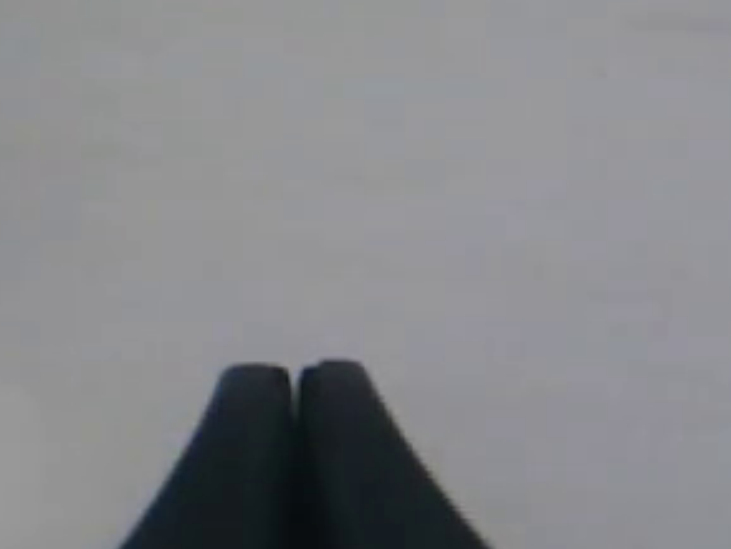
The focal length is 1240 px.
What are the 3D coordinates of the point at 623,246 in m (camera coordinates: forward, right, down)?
(0.401, 0.081, -0.009)

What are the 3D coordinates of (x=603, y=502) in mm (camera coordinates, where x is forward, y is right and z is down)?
(393, 71, 67)

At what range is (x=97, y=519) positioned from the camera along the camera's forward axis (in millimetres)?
399

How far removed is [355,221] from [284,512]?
31.0cm

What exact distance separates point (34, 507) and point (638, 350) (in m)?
0.194

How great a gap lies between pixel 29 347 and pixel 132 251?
4.5 cm

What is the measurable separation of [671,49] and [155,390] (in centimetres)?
20.0

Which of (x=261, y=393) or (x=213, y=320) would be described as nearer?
(x=261, y=393)

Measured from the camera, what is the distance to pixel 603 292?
0.400m

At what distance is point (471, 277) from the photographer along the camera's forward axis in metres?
0.402

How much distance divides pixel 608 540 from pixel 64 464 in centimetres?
16.8

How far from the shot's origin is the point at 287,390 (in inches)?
4.40

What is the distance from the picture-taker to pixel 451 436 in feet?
1.303

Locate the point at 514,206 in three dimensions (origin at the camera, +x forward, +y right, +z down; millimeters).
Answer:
(404, 48, -22)

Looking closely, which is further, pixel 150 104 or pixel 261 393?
pixel 150 104

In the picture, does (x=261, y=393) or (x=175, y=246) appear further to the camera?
(x=175, y=246)

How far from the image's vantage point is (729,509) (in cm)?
39.2

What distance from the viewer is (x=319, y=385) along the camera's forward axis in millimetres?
112

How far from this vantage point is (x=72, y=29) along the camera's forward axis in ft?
1.365

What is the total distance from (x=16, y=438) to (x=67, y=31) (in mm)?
136

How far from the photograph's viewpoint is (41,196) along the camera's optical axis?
41.0cm
